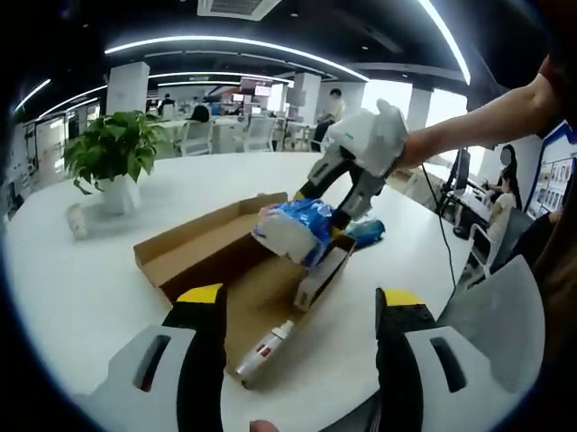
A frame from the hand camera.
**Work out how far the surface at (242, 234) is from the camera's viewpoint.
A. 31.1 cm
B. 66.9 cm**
A

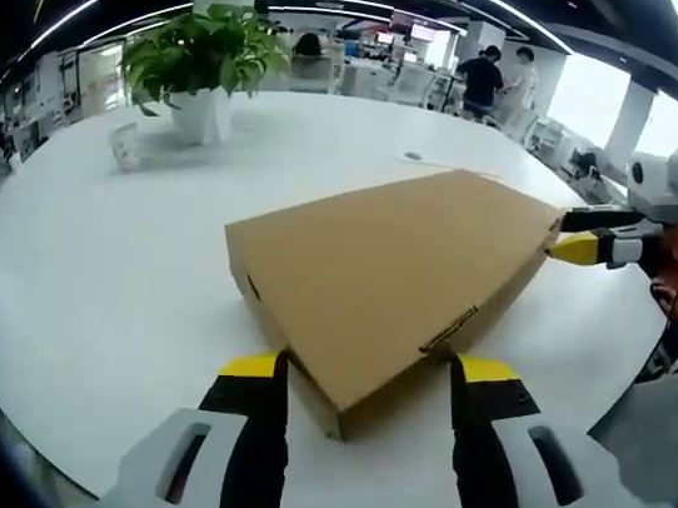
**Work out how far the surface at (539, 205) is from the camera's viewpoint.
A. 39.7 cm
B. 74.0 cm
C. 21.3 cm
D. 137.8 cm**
C

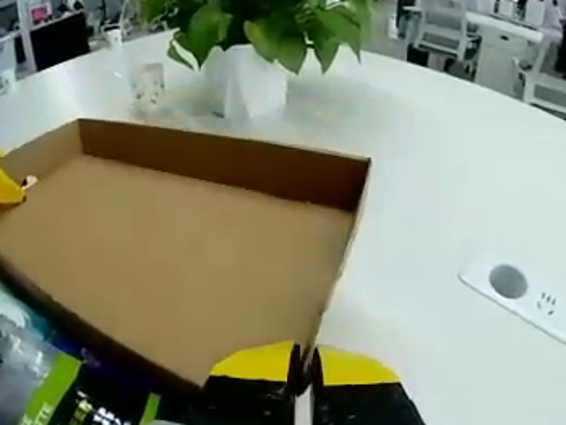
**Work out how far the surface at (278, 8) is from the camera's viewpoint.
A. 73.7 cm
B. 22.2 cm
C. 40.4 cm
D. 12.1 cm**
C

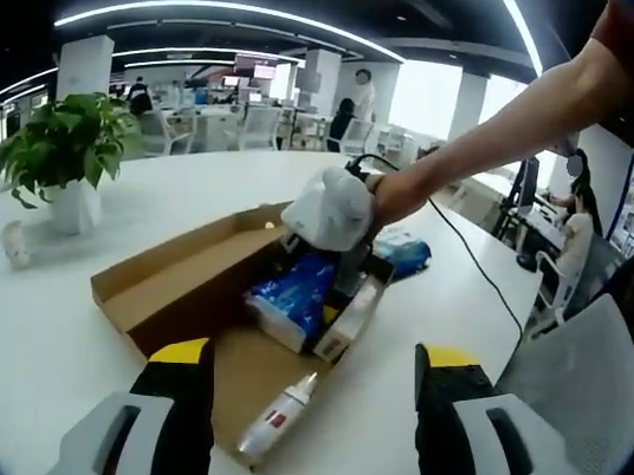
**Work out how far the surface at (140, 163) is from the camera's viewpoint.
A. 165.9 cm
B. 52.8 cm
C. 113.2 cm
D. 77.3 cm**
D

